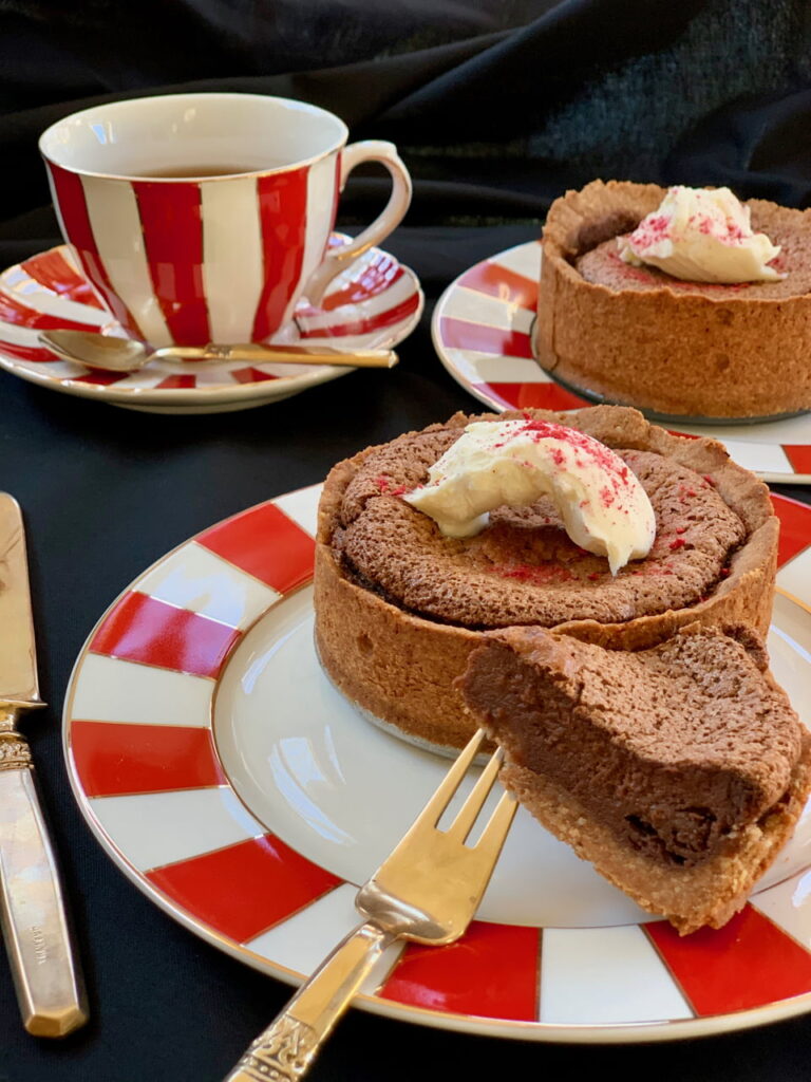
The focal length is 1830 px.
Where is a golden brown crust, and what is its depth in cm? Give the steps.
Location: (438, 652)
Edges: (321, 659), (769, 506)
Size in pixels = √((769 - 321)² + (659 - 506)²) = 473 px
True size ≈ 10.8 cm
Depth = focal length · true size / size in pixels = 1830 · 10.8 / 473 = 41.8 cm
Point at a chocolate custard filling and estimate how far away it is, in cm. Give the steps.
Location: (526, 546)
Edges: (331, 540), (730, 556)
Size in pixels = √((730 - 331)² + (556 - 540)²) = 399 px
True size ≈ 9.3 cm
Depth = focal length · true size / size in pixels = 1830 · 9.3 / 399 = 42.7 cm
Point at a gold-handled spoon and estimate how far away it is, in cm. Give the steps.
Location: (253, 353)
Edges: (39, 340), (396, 359)
Size in pixels = √((396 - 39)² + (359 - 340)²) = 358 px
True size ≈ 11.2 cm
Depth = focal length · true size / size in pixels = 1830 · 11.2 / 358 = 57.3 cm
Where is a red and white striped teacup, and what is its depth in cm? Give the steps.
Location: (209, 208)
Edges: (56, 208), (407, 208)
Size in pixels = 407 - 56 = 351 px
True size ≈ 10.9 cm
Depth = focal length · true size / size in pixels = 1830 · 10.9 / 351 = 56.8 cm
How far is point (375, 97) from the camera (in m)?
0.761
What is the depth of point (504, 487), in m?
0.422
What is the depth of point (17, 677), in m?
0.437
